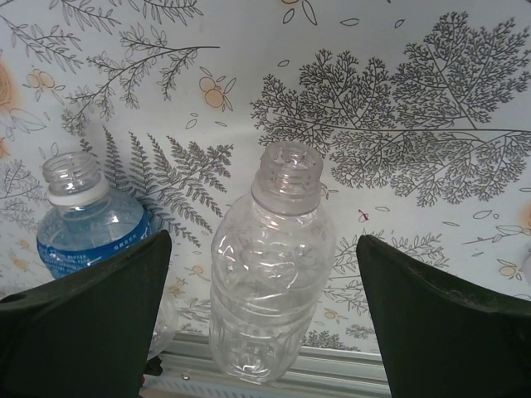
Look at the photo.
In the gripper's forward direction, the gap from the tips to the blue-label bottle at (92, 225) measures 1.0 inches.
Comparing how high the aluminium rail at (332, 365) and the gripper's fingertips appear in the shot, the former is lower.
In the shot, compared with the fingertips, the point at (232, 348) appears lower.
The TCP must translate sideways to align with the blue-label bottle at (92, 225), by 3.9 inches to the left.
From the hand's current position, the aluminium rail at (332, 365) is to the right.
